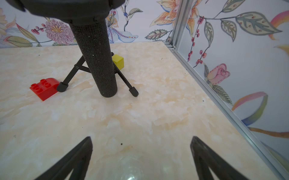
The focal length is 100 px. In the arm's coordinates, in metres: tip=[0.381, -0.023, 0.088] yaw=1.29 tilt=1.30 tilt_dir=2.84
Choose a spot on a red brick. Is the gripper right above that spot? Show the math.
Red brick: at (43, 88)
Spot straight below the gripper: (138, 165)
Gap right in the picture ~ -0.197 m
Gap up in the picture ~ 0.114 m
Picture right, in the arm's axes = (cos(yaw), sin(yaw)) = (cos(1.29), sin(1.29)) = (0.277, 0.961)
Picture up, in the arm's axes = (-sin(yaw), cos(yaw)) = (-0.961, 0.277)
Move = gap right * picture right + gap up * picture up = -0.197 * (0.277, 0.961) + 0.114 * (-0.961, 0.277) = (-0.164, -0.158) m
Target = tip + move = (0.381, -0.023) + (-0.164, -0.158) = (0.217, -0.181) m
Length of the move = sqrt((-0.164)**2 + (-0.158)**2) = 0.228 m
Lined up (within 0.02 m)? 0.228 >= 0.02, so no
